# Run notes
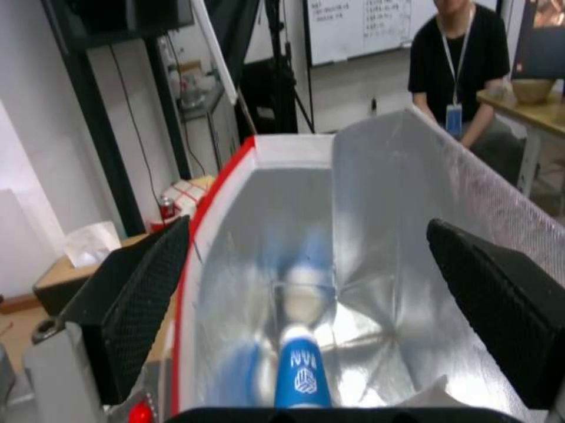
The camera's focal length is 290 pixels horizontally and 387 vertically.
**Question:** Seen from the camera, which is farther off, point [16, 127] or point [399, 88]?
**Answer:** point [399, 88]

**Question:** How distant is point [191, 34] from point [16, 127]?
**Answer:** 181.7 cm

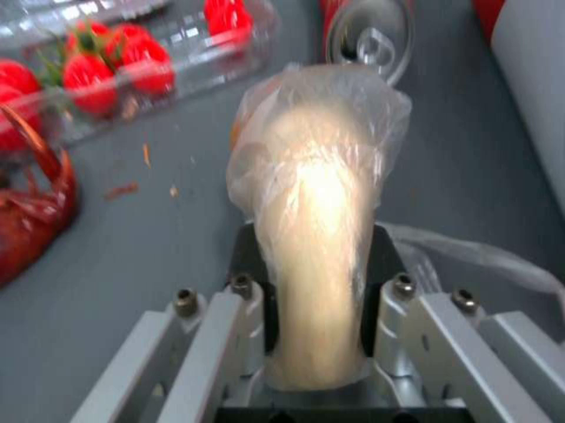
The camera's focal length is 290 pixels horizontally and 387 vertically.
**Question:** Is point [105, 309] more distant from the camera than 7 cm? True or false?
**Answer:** true

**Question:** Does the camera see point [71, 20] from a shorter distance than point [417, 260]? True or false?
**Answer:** false

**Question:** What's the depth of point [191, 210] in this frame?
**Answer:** 15.8 cm

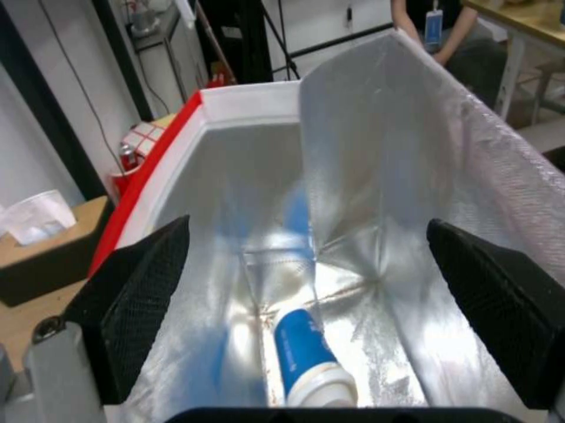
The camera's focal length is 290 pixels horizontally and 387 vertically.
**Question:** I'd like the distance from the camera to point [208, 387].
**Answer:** 25.3 cm

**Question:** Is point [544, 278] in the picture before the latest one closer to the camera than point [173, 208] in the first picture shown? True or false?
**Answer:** true

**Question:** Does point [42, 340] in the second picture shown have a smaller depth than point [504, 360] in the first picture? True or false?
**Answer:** false

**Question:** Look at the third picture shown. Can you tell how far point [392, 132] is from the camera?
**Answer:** 30.1 cm

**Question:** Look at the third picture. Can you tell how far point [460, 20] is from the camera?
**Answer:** 133.6 cm

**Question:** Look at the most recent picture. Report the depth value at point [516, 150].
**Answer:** 17.7 cm

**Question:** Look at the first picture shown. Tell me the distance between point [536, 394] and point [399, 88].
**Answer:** 260.5 cm

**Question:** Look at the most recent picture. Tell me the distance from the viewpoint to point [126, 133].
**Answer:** 107.8 cm

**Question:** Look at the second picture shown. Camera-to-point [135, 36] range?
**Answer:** 19.2 cm

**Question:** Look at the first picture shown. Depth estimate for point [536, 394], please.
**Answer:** 7.1 cm

